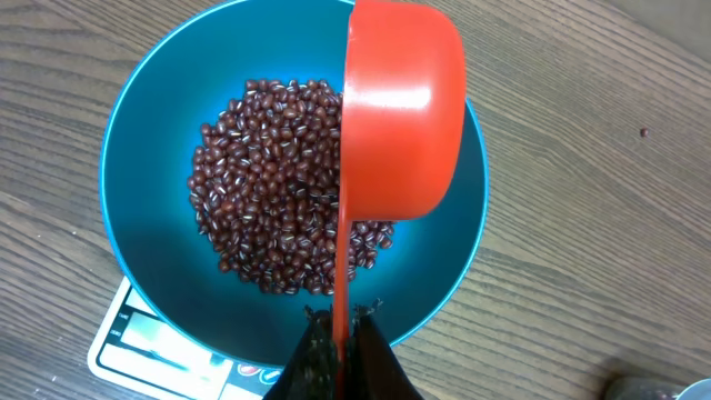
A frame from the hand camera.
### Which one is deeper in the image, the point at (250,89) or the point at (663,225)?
point at (663,225)

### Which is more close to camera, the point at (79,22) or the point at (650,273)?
point at (79,22)

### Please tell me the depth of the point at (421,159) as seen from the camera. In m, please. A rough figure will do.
0.09

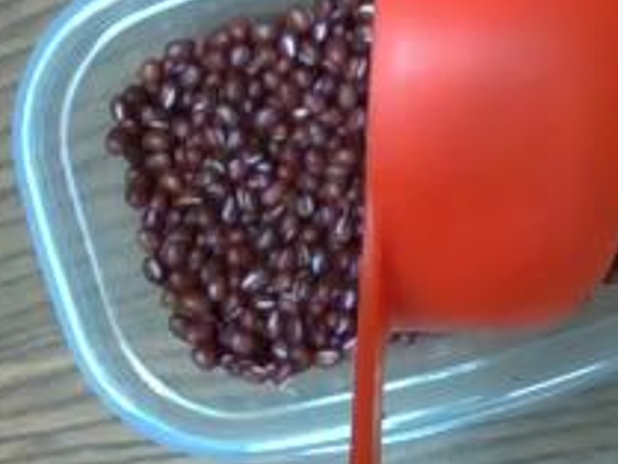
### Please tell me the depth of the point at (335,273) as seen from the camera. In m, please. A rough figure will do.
0.25

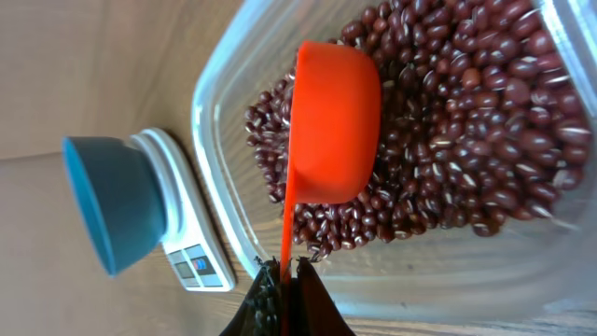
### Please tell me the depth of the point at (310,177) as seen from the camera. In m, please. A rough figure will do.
0.10

